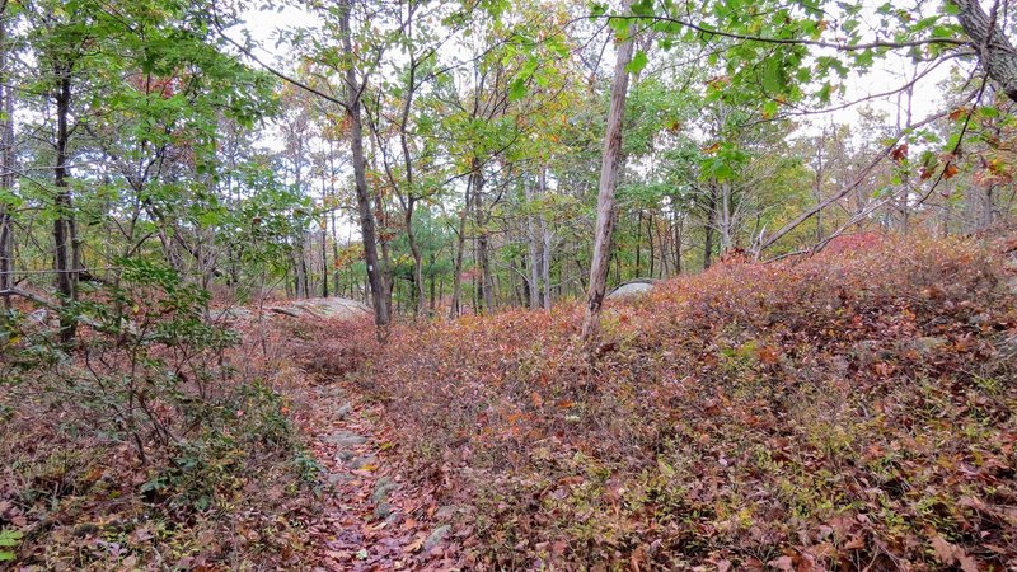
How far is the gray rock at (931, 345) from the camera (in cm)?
492.4
